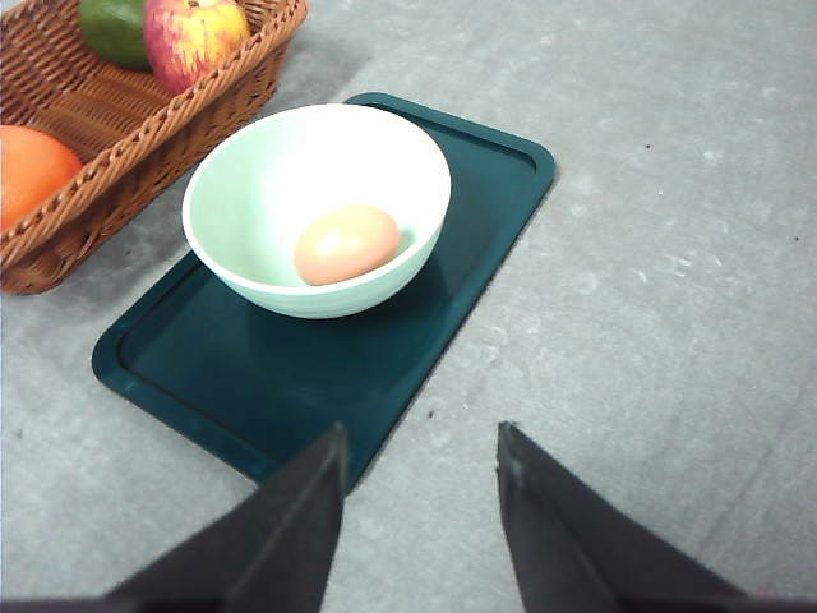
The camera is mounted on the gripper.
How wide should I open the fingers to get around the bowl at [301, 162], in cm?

roughly 12.6cm

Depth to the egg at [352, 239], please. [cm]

roughly 29.4cm

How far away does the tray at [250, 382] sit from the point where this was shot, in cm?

roughly 29.6cm

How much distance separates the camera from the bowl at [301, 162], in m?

roughly 0.331m

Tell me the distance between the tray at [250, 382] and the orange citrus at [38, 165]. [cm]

roughly 16.5cm

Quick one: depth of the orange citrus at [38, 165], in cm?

roughly 31.1cm

